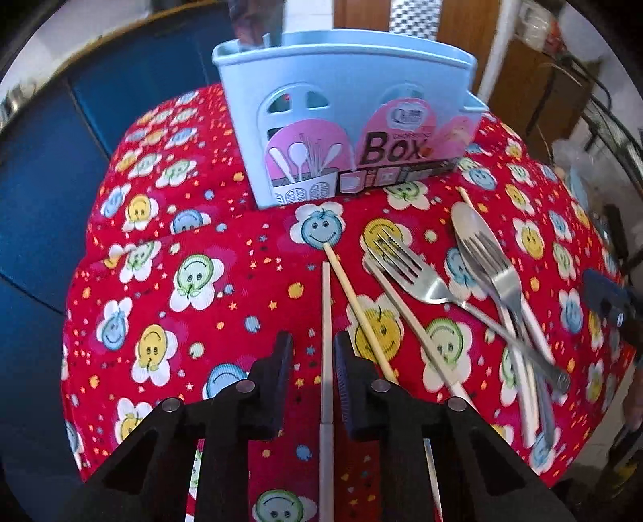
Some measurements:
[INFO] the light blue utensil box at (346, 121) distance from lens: 12 centimetres
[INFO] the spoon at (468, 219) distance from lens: 14 centimetres
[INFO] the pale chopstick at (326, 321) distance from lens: 13 centimetres
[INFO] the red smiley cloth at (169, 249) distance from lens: 15 centimetres
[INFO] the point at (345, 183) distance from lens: 16 centimetres
